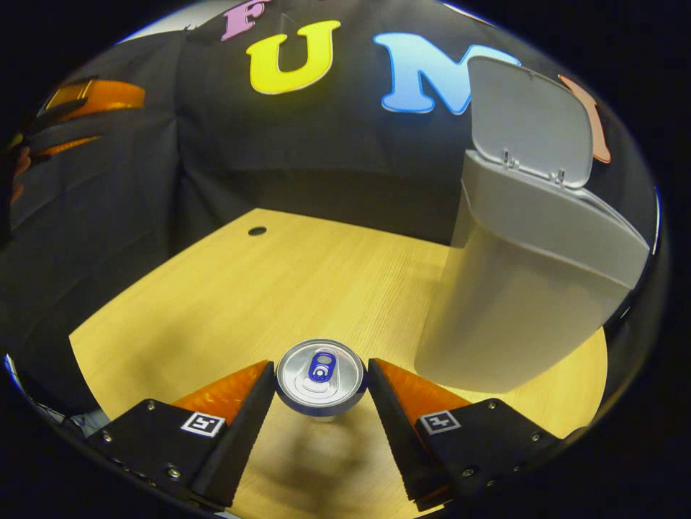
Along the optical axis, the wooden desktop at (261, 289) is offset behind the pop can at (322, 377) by twenty-eight centimetres.
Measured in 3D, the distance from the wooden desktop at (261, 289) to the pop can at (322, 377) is thirty-one centimetres.
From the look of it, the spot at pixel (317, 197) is sixty-one centimetres from the camera.
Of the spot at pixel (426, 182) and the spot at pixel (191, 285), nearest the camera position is the spot at pixel (191, 285).
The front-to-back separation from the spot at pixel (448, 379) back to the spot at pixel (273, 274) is nineteen centimetres.
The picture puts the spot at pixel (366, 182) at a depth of fifty-three centimetres.
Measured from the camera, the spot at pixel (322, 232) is fifty-nine centimetres away.
